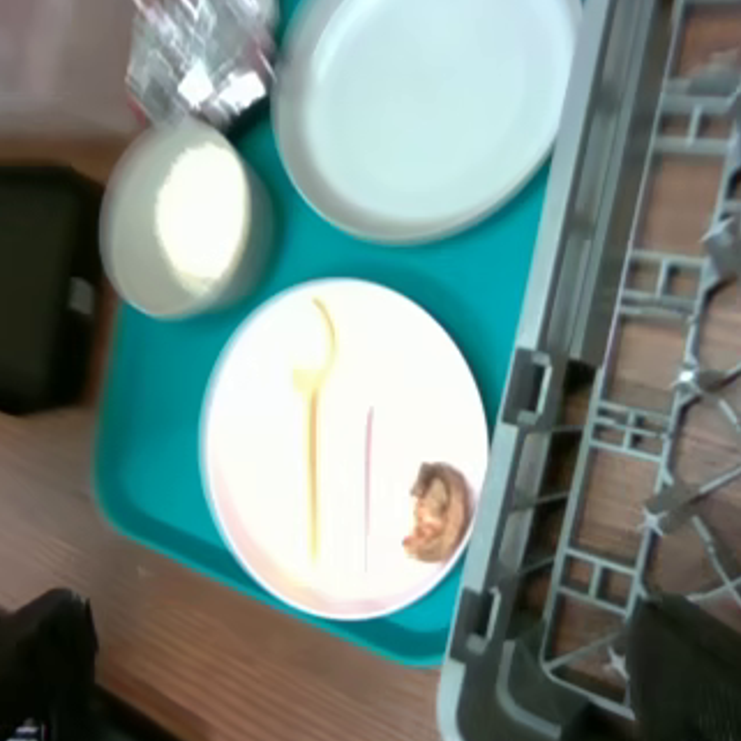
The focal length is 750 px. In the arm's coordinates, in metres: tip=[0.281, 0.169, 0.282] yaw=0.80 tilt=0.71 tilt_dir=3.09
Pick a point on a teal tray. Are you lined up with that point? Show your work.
Teal tray: pixel (462, 275)
Going straight down, the gripper lands at: (667, 479)
Gap right in the image ~ -0.104 m
Gap up in the image ~ 0.104 m
Image right, in the arm's axes = (cos(yaw), sin(yaw)) = (cos(0.80), sin(0.80)) = (0.697, 0.717)
Image up, in the arm's axes = (-sin(yaw), cos(yaw)) = (-0.717, 0.697)
Move = gap right * image right + gap up * image up = -0.104 * (0.697, 0.717) + 0.104 * (-0.717, 0.697) = (-0.147, -0.002) m
Goal = tip + move = (0.281, 0.169) + (-0.147, -0.002) = (0.134, 0.167) m
Length of the move = sqrt((-0.147)**2 + (-0.002)**2) = 0.147 m
Lined up (within 0.02 m)? 0.147 >= 0.02, so no
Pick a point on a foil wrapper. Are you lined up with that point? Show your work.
Foil wrapper: pixel (199, 70)
Going straight down, the gripper lands at: (667, 479)
Gap right in the image ~ -0.257 m
Gap up in the image ~ 0.239 m
Image right, in the arm's axes = (cos(yaw), sin(yaw)) = (cos(0.80), sin(0.80)) = (0.697, 0.717)
Image up, in the arm's axes = (-sin(yaw), cos(yaw)) = (-0.717, 0.697)
Move = gap right * image right + gap up * image up = -0.257 * (0.697, 0.717) + 0.239 * (-0.717, 0.697) = (-0.350, -0.018) m
Goal = tip + move = (0.281, 0.169) + (-0.350, -0.018) = (-0.069, 0.151) m
Length of the move = sqrt((-0.350)**2 + (-0.018)**2) = 0.350 m
Lined up (within 0.02 m)? 0.350 >= 0.02, so no
